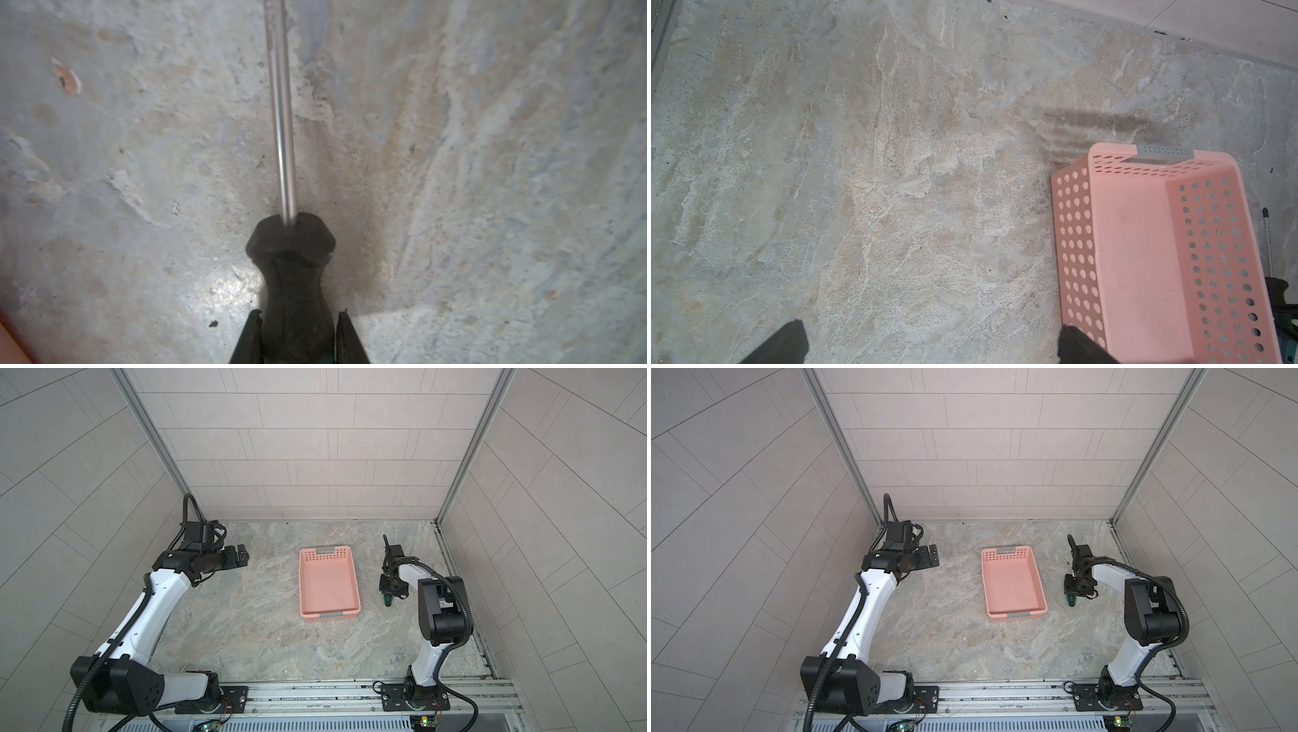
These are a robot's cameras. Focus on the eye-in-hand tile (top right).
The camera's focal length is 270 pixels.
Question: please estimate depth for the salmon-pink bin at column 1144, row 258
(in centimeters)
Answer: I'd say 37.2 cm.

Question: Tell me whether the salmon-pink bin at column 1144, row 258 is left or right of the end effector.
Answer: Right, I think.

